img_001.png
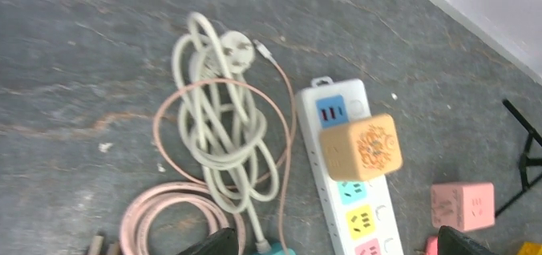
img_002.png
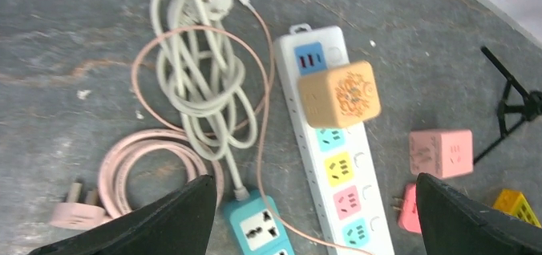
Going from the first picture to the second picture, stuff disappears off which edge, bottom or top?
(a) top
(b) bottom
a
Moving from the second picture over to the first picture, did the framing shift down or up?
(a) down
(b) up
b
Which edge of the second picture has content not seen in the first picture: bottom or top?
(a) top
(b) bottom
b
